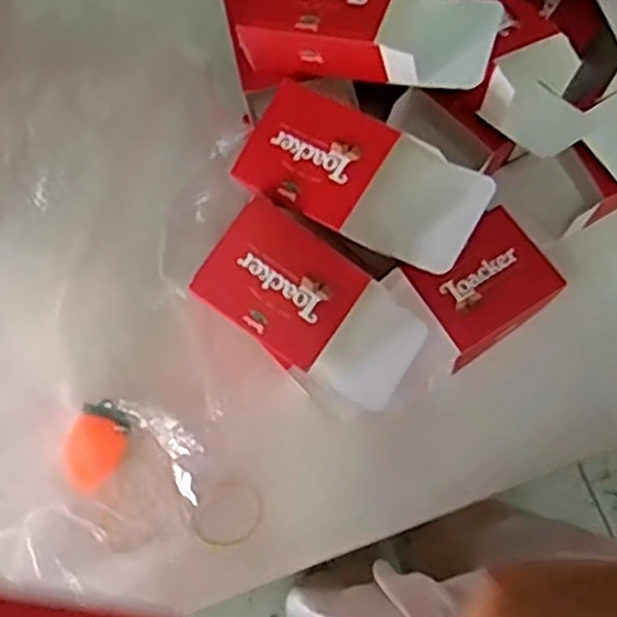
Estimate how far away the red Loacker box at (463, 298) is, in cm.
59.7
